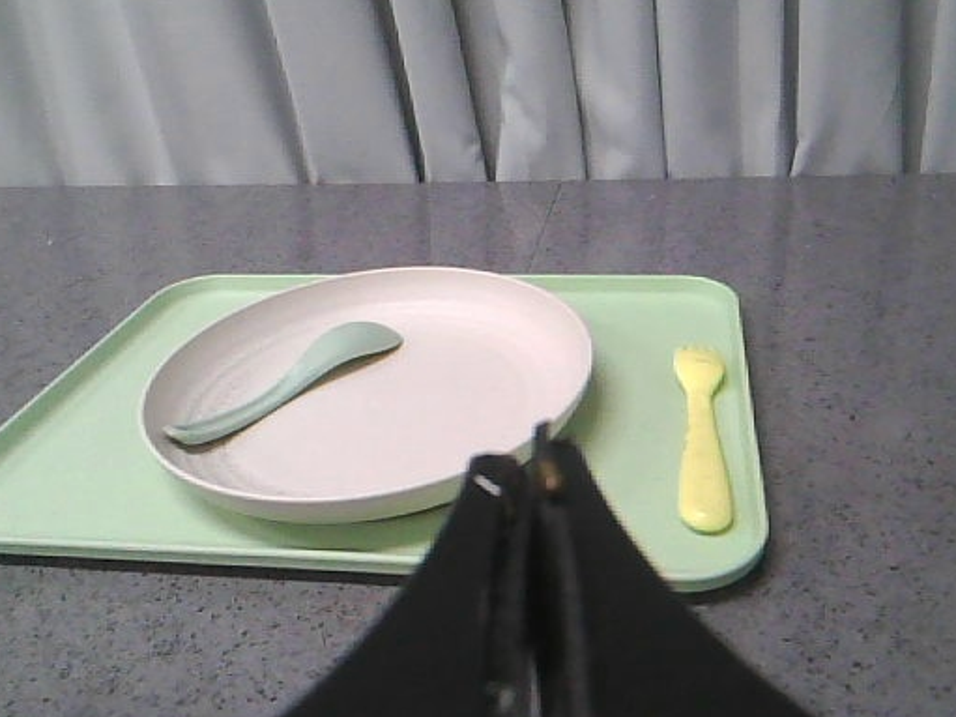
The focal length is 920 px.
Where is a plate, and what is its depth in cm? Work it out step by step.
Position in the image: (380, 440)
Endpoints: (143, 433), (589, 358)
Size in pixels = √((589 − 143)² + (433 − 358)²) = 452 px
Real size ≈ 21.6 cm
Depth = focal length × real size ÷ size in pixels = 920 × 21.6 ÷ 452 = 44.0 cm
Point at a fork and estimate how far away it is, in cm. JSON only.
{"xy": [706, 495], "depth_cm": 39.1}
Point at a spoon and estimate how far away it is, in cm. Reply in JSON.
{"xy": [348, 341], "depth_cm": 51.8}
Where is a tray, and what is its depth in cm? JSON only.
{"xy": [64, 482], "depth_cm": 44.9}
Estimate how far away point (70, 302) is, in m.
0.651
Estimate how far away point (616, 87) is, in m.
0.772
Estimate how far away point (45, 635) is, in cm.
36.1
